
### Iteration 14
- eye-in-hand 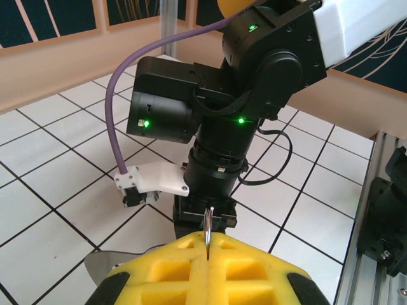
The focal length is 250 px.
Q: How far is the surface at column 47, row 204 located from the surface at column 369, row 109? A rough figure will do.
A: Roughly 30 in.
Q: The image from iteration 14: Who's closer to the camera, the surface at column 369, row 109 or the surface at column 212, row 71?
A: The surface at column 212, row 71.

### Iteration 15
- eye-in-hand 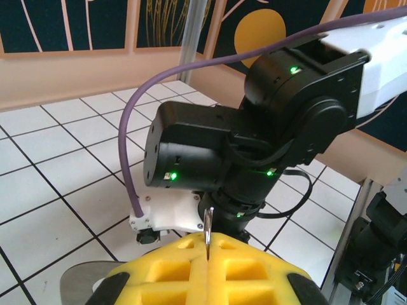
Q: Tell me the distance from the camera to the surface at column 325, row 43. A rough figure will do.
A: Roughly 7 in.
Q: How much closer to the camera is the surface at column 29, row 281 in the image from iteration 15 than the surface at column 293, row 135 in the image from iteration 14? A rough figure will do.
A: 12 in.
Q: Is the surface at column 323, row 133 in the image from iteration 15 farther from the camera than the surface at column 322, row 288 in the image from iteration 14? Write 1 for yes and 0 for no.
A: 0

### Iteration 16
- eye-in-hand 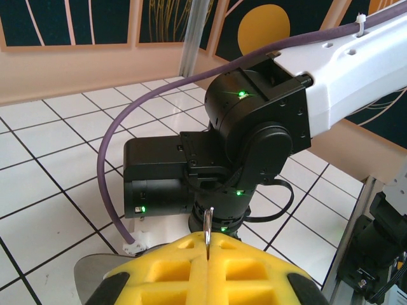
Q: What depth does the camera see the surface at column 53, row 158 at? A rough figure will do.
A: Roughly 18 in.
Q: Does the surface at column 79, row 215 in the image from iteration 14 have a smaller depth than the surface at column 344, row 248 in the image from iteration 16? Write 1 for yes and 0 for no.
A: 1
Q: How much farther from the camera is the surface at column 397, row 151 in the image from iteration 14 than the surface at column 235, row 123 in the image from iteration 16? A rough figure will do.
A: 8 in.
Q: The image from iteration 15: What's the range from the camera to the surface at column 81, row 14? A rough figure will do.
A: Roughly 24 in.
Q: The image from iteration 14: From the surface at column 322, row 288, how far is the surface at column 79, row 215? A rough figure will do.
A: Roughly 14 in.
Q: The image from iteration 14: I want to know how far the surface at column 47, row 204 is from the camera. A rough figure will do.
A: Roughly 15 in.
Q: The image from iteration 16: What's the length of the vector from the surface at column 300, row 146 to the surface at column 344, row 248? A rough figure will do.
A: Roughly 15 in.
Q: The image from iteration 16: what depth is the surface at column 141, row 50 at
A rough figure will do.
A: Roughly 32 in.
